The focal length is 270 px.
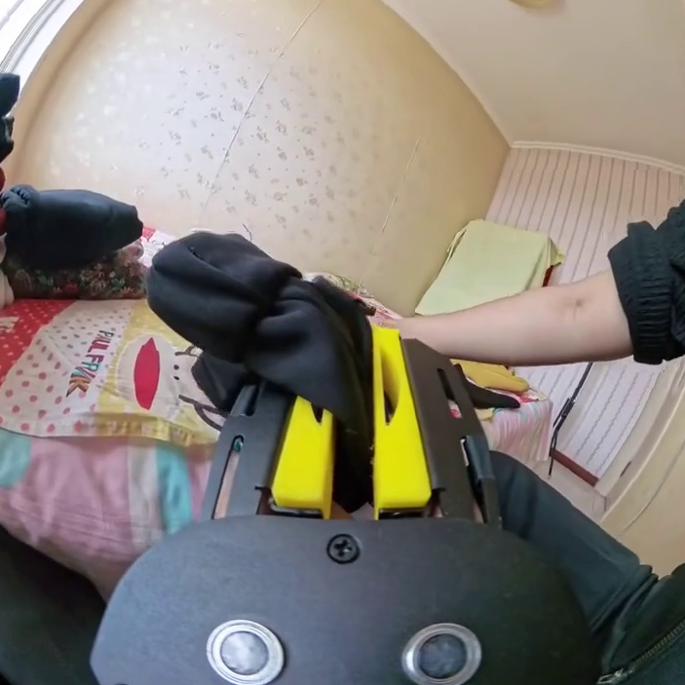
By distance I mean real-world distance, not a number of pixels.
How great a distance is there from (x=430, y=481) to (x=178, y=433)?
0.795 feet

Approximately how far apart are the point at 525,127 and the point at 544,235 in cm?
133.6

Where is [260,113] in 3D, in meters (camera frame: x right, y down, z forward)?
(-0.531, -1.420, 1.329)

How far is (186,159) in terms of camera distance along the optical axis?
4.208 ft

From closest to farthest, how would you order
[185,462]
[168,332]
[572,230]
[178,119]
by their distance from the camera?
[185,462], [168,332], [178,119], [572,230]

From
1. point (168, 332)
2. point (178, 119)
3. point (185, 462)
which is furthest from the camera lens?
point (178, 119)

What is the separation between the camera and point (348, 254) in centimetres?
207.1

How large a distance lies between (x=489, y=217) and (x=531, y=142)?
1097 mm

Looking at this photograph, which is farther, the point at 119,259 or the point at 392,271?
the point at 392,271

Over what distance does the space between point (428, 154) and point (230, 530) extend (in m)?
2.615

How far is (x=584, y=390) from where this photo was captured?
5.961 ft

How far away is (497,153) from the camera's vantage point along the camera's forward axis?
2.268 meters

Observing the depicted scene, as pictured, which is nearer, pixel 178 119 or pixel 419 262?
pixel 178 119

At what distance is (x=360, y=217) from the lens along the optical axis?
1974mm

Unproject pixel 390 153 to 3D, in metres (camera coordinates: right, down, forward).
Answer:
(0.355, -1.457, 1.816)

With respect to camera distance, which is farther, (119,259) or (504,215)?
(504,215)

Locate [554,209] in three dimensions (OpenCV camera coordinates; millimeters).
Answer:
(2069, -1294, 2014)

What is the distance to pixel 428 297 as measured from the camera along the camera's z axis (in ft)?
8.442

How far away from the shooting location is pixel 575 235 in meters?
1.877

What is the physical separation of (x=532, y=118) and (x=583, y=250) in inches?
56.95

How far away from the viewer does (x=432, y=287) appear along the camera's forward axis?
8.452 feet

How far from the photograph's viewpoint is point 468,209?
94.97 inches

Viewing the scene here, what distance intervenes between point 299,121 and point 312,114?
103mm
